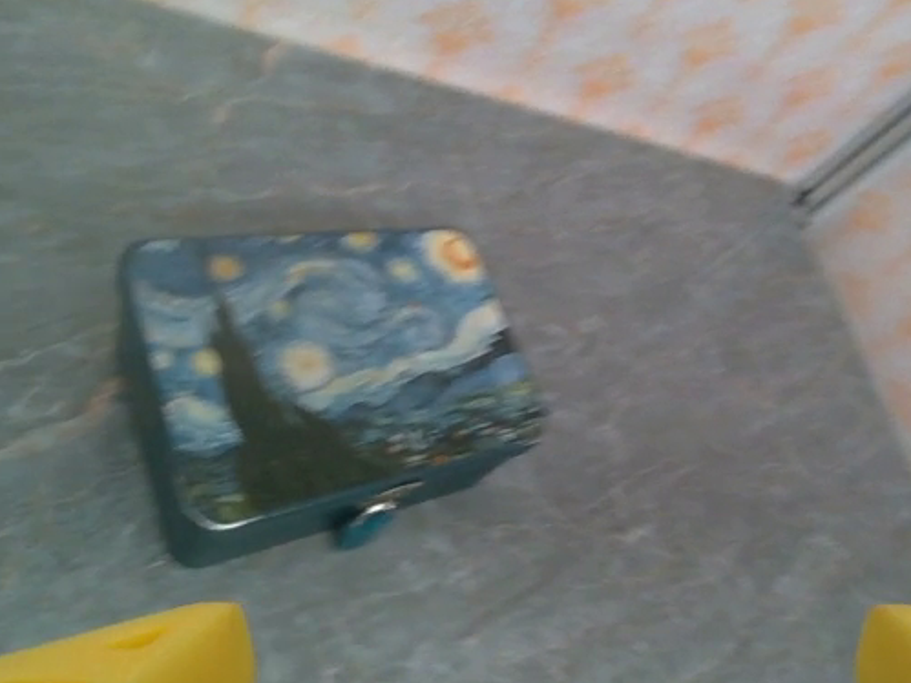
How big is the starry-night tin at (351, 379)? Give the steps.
True size ≈ 18.1 cm
Endpoints: (132, 408), (521, 358)
Size in pixels = sqrt((521 - 132)^2 + (408 - 358)^2) = 392 px
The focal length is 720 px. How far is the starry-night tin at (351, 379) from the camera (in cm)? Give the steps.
Distance = focal length * true size / size in pixels = 720 * 18.1 / 392 = 33.2 cm
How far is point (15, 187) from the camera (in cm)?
35.3
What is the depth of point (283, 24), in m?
0.496
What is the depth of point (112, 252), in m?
0.365
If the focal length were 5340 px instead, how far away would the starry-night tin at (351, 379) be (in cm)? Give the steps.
Distance = focal length * true size / size in pixels = 5340 * 18.1 / 392 = 246.6 cm
